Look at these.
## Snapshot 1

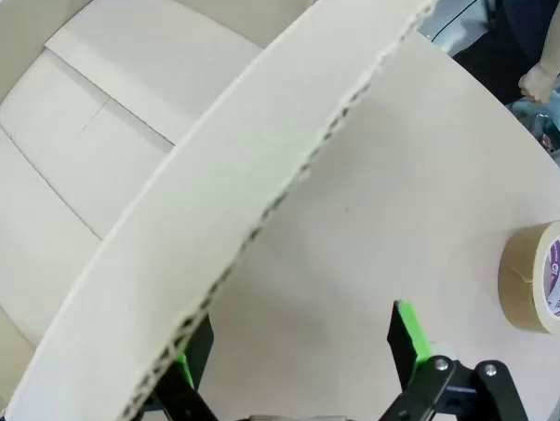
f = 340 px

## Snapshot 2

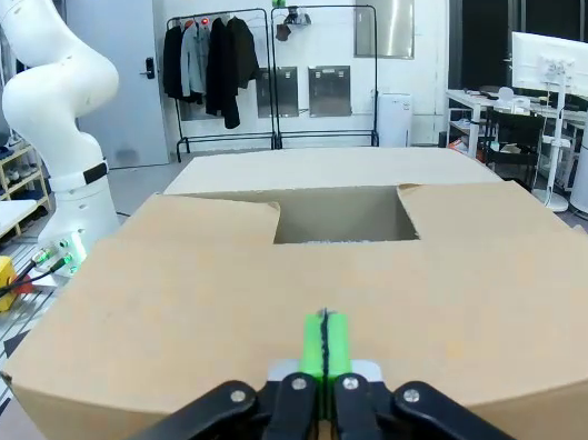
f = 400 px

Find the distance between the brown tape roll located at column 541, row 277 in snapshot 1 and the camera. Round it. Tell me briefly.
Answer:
About 22 cm from the camera.
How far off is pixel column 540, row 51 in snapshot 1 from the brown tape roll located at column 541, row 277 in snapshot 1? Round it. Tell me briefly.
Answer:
Somewhere around 60 cm.
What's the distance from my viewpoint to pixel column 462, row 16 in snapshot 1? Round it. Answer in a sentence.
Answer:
I'd say 148 cm.
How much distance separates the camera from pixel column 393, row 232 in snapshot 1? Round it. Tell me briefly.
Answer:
27 cm or so.
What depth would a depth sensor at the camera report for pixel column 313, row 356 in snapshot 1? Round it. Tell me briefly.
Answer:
About 24 cm.
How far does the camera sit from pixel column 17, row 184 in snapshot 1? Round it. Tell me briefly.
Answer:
Somewhere near 24 cm.
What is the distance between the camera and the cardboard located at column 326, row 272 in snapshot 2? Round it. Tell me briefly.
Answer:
About 21 cm.
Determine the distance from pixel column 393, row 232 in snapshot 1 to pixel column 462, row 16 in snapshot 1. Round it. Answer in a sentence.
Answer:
My estimate is 192 cm.
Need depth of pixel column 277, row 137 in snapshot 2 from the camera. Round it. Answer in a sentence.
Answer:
Pixel column 277, row 137 in snapshot 2 sits about 395 cm away.
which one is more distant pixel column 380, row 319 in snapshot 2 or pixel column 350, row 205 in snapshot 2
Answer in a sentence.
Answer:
Pixel column 350, row 205 in snapshot 2 lies farther out.
